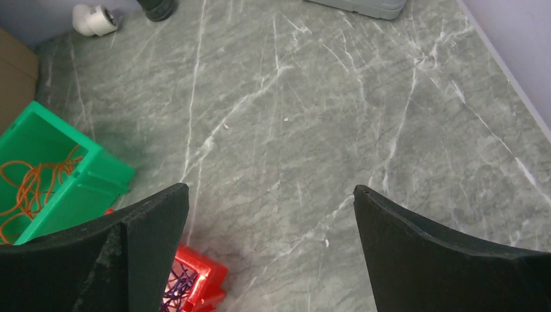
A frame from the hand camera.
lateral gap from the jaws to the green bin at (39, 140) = 28.6 cm to the left
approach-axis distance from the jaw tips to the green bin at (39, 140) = 14.7 cm
